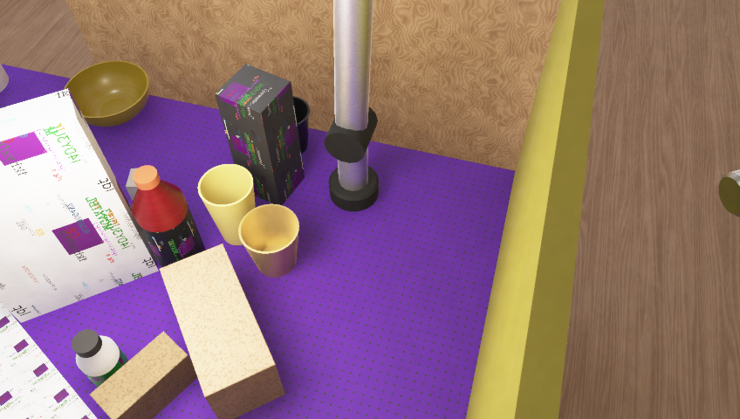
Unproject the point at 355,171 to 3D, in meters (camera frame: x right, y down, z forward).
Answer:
(-0.021, -0.056, 0.913)

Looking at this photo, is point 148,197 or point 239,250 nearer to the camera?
point 148,197

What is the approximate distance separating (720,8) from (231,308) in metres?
2.41

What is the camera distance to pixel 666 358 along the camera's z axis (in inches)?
60.83

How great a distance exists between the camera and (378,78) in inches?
51.44

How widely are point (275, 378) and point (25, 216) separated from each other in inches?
13.70

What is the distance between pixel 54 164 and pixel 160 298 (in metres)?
0.26

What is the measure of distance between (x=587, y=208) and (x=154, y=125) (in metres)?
1.26

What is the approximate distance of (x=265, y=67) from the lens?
1375 mm

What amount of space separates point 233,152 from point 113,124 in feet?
0.88

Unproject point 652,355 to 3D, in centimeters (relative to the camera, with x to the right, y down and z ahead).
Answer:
(70.4, 36.4, 154.9)

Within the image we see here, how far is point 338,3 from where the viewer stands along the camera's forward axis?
2.261 ft

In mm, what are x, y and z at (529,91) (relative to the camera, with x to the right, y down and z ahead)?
(312, -232, 1219)

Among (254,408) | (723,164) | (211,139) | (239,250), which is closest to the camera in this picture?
(254,408)

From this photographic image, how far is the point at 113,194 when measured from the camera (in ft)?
2.49

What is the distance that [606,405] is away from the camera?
147.6 cm

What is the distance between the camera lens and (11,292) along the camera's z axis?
0.81 metres

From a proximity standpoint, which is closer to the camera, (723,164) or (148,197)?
(148,197)

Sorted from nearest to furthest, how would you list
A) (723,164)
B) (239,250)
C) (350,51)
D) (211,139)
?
(350,51) → (239,250) → (211,139) → (723,164)

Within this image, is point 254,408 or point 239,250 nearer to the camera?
point 254,408

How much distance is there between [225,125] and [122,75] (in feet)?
1.20

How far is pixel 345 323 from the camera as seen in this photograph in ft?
2.80

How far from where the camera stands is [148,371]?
746 mm
